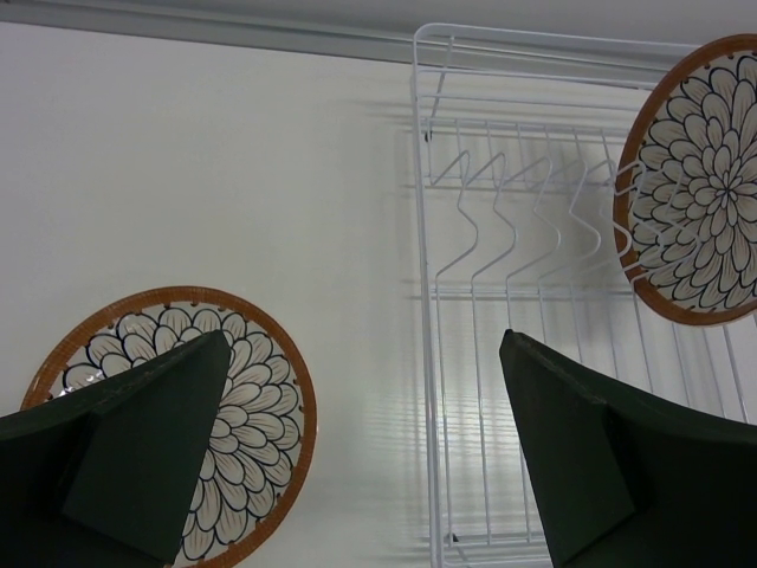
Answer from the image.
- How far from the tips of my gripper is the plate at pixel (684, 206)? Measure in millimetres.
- Approximately 351 mm
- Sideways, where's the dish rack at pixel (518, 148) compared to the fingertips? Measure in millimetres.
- Right by 148 mm
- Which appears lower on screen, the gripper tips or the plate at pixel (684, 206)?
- The gripper tips
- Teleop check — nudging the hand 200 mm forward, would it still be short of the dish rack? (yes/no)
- Yes
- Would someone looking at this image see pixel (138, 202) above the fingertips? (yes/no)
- Yes
